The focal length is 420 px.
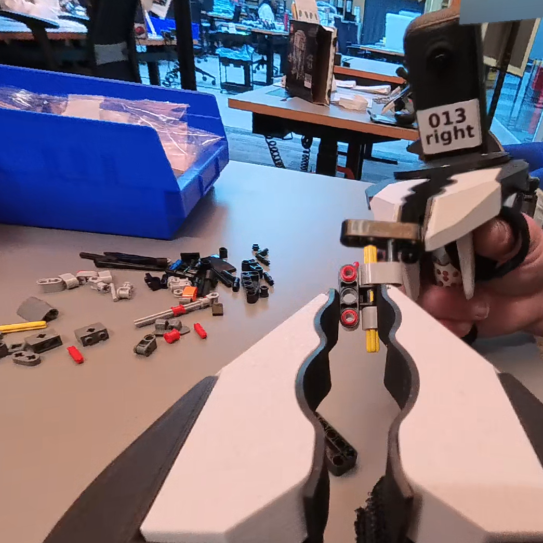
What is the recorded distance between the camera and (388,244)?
6.07 inches

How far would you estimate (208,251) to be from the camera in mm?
425

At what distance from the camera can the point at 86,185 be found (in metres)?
0.420

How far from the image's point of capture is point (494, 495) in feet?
0.187

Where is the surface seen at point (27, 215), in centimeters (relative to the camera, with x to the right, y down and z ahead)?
(-21.2, -4.4, 44.7)

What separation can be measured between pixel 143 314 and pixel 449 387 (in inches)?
10.97

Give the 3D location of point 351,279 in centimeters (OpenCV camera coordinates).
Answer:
(2.9, 0.3, 15.0)

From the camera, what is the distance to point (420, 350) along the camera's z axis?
3.72 inches

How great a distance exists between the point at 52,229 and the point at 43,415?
249 millimetres

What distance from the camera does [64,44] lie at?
2413mm

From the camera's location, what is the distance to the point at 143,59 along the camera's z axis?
328.1cm

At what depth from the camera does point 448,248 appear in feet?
0.763

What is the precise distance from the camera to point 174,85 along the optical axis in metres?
4.443

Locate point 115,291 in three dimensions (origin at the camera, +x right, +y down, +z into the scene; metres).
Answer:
(-0.113, 0.019, 0.349)
